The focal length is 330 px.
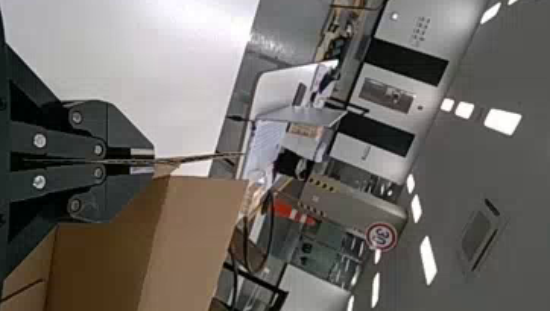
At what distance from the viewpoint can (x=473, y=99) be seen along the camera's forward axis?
21.153 feet

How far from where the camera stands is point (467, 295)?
3.54 metres

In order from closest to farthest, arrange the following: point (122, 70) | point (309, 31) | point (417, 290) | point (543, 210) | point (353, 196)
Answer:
point (122, 70)
point (543, 210)
point (309, 31)
point (417, 290)
point (353, 196)

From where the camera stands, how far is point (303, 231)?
443.32 inches

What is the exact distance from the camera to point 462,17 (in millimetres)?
8827

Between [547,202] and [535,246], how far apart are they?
1.361 ft

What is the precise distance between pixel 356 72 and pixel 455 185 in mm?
5692

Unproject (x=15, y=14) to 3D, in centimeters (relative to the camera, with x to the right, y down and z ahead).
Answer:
(-17.2, -9.4, 22.4)

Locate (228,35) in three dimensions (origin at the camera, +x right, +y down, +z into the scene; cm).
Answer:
(-6.6, -17.2, 47.6)

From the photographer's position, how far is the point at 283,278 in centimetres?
1101.5

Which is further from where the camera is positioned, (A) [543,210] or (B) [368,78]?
(B) [368,78]

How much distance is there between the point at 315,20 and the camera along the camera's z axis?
3.84 metres

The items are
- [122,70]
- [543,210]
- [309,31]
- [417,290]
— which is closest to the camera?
[122,70]

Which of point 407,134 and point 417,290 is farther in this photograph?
point 407,134

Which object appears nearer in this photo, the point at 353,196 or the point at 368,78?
the point at 353,196

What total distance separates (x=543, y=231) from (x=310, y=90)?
2585mm

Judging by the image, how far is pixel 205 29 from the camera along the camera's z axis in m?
0.42

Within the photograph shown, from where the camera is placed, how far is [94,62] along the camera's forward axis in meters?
0.29

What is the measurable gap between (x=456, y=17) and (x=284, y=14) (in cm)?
801.3

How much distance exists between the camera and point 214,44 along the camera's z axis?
452 mm

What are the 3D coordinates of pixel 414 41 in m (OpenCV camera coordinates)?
(4.014, -3.293, 9.371)

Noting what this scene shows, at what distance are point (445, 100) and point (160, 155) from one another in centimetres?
996.7

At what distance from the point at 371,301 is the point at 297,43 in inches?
259.97
